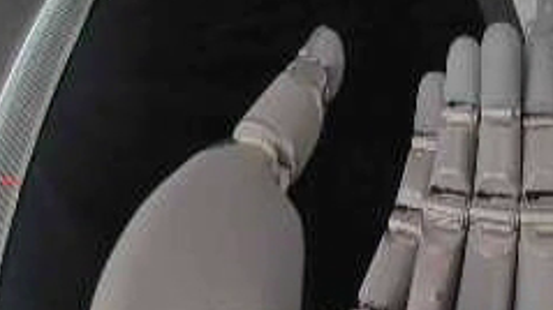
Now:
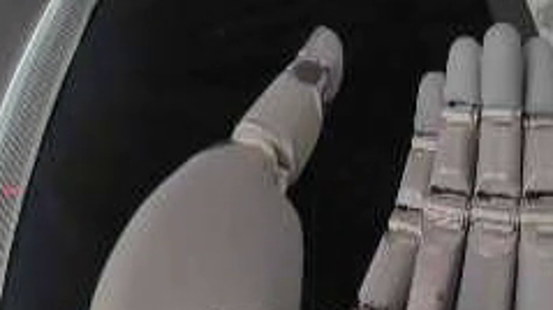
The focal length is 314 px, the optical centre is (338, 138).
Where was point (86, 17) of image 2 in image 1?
[86, 11]
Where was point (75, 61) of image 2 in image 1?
[74, 54]
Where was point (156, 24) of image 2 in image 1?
[156, 20]
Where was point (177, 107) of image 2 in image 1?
[176, 103]
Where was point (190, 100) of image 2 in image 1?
[190, 97]
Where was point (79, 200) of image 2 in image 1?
[78, 193]
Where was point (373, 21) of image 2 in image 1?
[371, 25]
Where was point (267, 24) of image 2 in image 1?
[266, 24]
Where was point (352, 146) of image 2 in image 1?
[349, 147]
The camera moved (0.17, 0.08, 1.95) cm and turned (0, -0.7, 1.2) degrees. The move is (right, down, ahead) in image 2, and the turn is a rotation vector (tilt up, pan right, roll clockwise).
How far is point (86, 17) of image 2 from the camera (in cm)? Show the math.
Same point in image 1: (86, 11)
Lens distortion: too large to triangulate
Depth by eye: about 163.5 cm
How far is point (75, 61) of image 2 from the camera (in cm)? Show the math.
Same point in image 1: (74, 54)
Lens distortion: too large to triangulate
Depth by eye: about 151.1 cm
